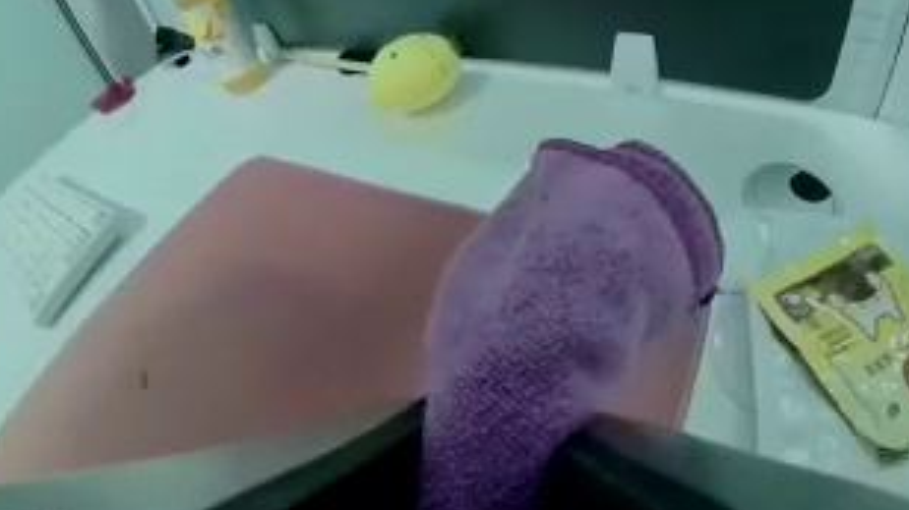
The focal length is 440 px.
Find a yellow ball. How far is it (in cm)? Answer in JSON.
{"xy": [414, 72], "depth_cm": 38.8}
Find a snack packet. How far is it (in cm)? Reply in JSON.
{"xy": [869, 313], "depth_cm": 15.4}
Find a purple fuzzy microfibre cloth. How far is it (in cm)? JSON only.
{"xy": [600, 255], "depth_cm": 9.4}
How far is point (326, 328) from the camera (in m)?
0.269
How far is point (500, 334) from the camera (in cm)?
8.4
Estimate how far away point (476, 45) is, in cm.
44.1
